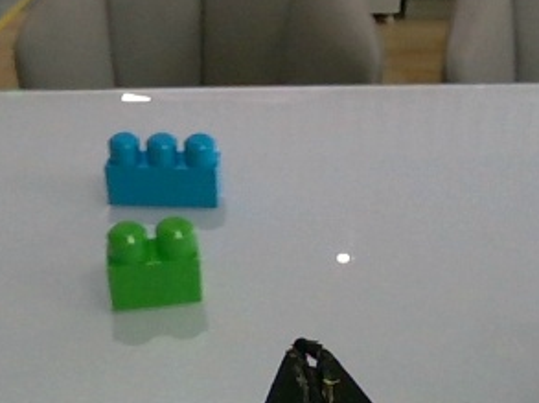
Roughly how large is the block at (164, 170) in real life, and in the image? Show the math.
Physical size ≈ 9.4 cm
Opposite edges: (105, 170), (217, 170)
Size in the image = 217 − 105 = 112 px
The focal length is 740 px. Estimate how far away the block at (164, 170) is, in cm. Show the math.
Depth = focal length × physical size ÷ size in the image = 740 × 9.4 ÷ 112 = 62.1 cm
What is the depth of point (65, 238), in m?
0.597
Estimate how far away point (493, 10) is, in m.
0.966
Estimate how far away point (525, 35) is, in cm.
100.7
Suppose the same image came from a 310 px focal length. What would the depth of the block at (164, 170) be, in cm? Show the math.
Depth = focal length × physical size ÷ size in the image = 310 × 9.4 ÷ 112 = 26.0 cm
